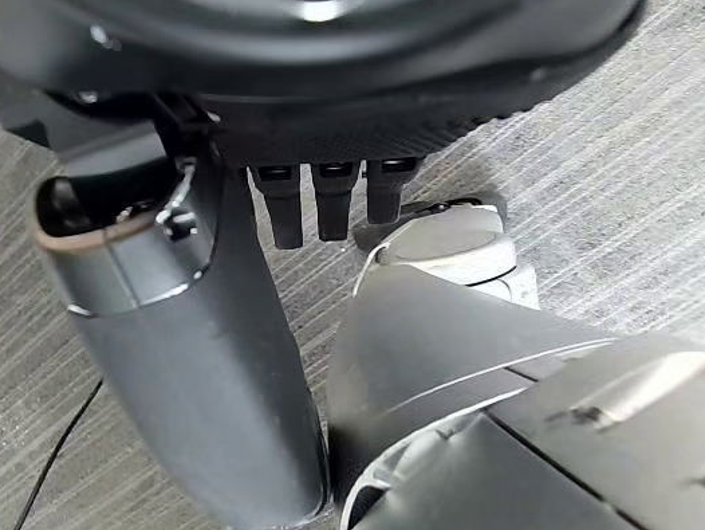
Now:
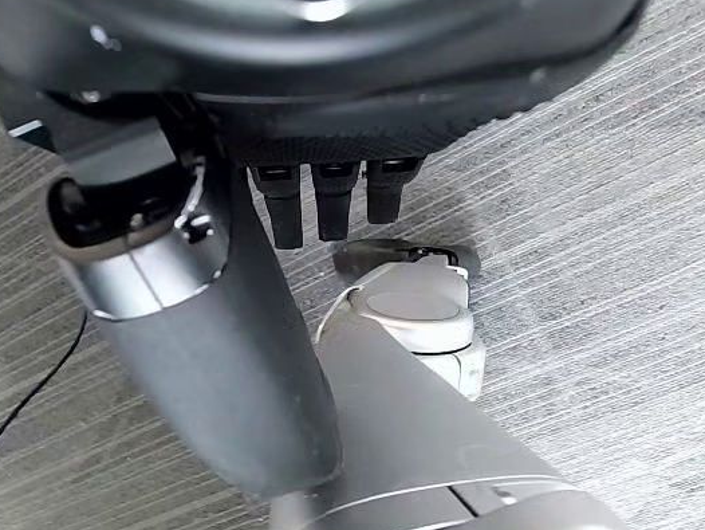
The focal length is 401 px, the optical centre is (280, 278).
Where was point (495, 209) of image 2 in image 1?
[510, 148]
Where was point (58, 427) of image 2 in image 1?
[105, 457]
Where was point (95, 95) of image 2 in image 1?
on the gripper
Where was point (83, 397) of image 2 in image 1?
[125, 422]
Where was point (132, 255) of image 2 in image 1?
moved
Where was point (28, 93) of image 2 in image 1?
on the gripper
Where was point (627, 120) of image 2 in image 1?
hidden
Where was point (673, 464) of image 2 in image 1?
out of view
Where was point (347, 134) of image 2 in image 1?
on the gripper
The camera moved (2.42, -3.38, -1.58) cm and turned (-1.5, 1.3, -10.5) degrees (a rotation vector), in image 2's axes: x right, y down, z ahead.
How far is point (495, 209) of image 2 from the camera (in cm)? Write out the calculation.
Same point in image 1: (510, 148)
Lens distortion: small
Without the rotation = (510, 148) rotated by (1.5, -1.3, 10.5) degrees = (520, 181)
Shift in y = 181 - 209 = -28 px
Pixels from centre = 181 - 278 = -97 px
Depth = (focal length * move down - pixels from centre * move ahead) / shift = (401 * (-3.38) - (-97) * (-1.58)) / (-28) = (-1355.38 - 153.26) / (-28) = -1508.64 / (-28) = 53.9 cm
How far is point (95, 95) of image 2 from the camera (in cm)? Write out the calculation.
Same point in image 1: it moves with the camera, so can't triangulate
Depth ≈ 5.3 cm
